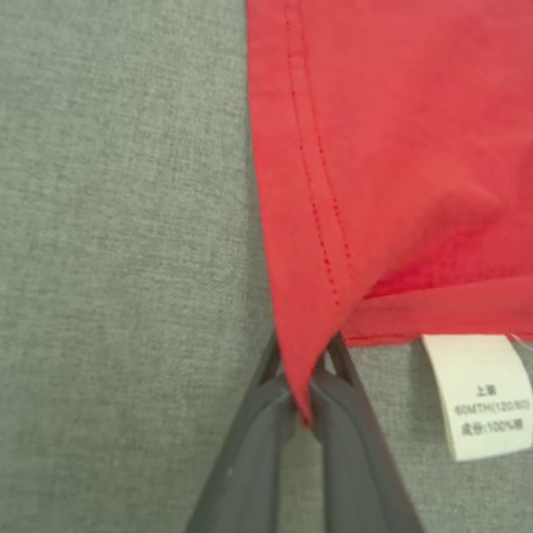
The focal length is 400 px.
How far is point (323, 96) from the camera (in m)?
0.114
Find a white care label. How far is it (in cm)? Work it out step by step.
Position in the image: (487, 397)
Endpoints: (470, 335), (500, 455)
Size in the image = √((500 − 470)² + (455 − 335)²) = 124 px
Actual size ≈ 2.9 cm
Distance = focal length × actual size / size in the image = 400 × 2.9 / 124 = 9.4 cm
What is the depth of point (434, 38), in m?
0.133
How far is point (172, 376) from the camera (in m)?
0.087
